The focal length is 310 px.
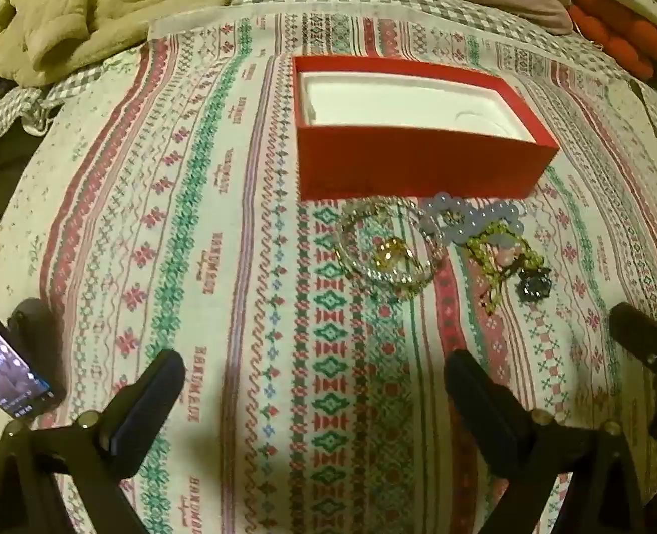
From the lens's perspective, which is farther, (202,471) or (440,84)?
(440,84)

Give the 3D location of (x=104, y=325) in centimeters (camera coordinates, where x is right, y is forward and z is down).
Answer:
(-13.5, 14.8, 3.6)

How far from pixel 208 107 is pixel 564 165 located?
1.080 feet

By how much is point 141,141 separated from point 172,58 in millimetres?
172

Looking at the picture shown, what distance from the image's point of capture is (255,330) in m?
0.148

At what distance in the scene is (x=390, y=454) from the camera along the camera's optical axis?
0.121 metres

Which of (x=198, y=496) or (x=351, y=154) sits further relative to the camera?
(x=351, y=154)

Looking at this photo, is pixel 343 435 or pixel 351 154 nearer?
pixel 343 435

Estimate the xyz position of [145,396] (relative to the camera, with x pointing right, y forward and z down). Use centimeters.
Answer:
(-5.2, 7.1, 3.7)

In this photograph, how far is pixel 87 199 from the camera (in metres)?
0.197

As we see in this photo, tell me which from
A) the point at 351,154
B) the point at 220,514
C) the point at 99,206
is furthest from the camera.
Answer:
the point at 99,206

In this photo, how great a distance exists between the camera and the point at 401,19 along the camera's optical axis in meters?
0.291

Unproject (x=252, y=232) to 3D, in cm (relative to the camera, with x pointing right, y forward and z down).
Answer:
(-4.4, 17.5, -2.0)

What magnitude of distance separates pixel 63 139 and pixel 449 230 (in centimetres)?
42.7

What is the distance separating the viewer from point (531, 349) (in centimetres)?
14.6

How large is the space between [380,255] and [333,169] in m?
0.054

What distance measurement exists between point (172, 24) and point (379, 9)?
0.878ft

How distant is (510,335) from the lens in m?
0.151

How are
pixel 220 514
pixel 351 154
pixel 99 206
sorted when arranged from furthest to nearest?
1. pixel 99 206
2. pixel 351 154
3. pixel 220 514

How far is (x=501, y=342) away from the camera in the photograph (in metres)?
0.149

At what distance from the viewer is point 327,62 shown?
0.181m

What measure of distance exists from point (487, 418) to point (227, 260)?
14.7 centimetres

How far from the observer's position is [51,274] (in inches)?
6.77
